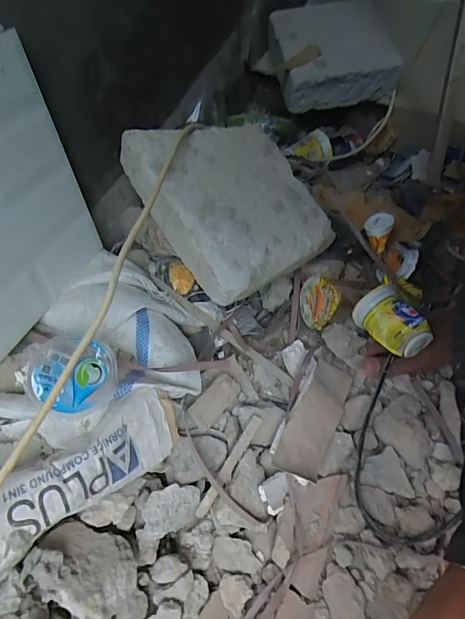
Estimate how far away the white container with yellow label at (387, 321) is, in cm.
51.8
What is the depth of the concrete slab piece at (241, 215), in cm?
52.7
